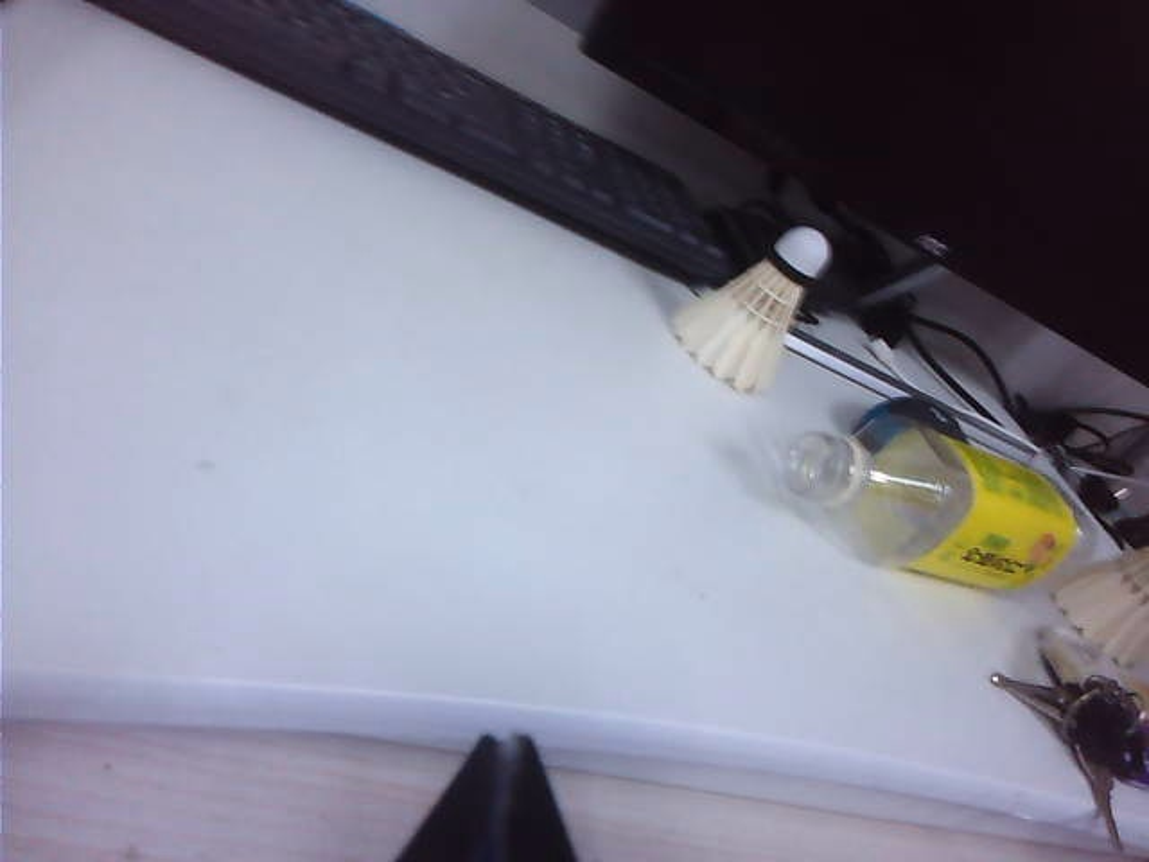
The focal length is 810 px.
The bottle at (927, 503) measures 6 cm across.
Going straight from the bottle at (927, 503) to the black keyboard at (333, 54) covers 35 cm.
